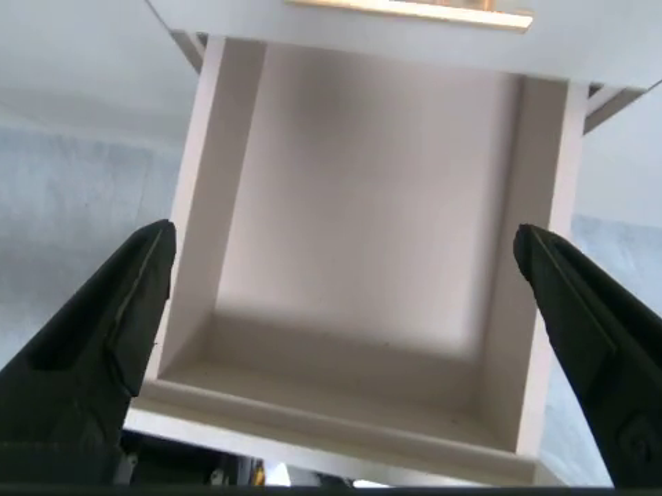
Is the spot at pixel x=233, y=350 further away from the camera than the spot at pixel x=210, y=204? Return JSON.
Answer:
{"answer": true}
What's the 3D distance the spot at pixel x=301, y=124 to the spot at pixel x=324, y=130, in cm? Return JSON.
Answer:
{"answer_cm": 2.9}
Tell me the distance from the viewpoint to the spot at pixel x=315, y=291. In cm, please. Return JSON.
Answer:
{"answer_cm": 55.0}
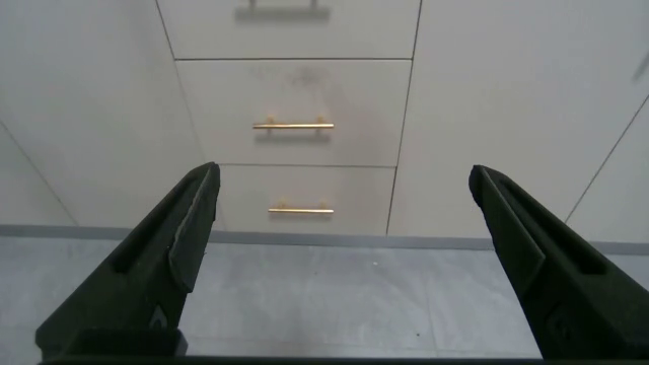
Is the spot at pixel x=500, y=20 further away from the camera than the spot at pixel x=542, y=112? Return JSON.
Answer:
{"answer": false}
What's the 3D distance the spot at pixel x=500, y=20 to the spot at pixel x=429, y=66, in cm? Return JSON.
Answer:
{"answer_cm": 11.5}
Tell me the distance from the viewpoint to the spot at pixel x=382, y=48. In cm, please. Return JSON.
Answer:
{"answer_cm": 52.0}
